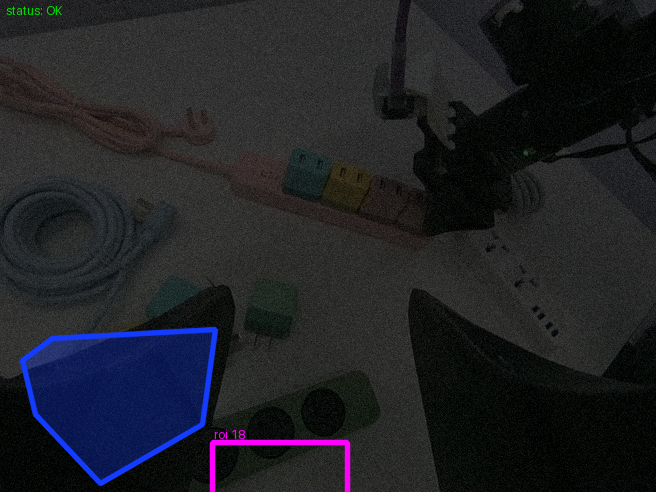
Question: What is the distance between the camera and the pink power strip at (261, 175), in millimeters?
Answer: 421

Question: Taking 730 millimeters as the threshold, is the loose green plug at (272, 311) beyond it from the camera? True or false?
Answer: False

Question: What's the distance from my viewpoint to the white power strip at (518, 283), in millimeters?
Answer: 449

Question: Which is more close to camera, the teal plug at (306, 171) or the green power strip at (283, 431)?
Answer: green power strip

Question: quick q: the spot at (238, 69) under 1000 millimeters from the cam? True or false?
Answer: True

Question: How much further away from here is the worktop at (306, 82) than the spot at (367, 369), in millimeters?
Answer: 171

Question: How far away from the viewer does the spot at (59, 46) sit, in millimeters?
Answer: 468

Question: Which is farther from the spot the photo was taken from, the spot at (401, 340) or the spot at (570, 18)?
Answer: spot at (401, 340)

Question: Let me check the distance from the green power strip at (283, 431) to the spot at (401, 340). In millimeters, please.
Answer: 152

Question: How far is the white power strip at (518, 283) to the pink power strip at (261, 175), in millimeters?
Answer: 307

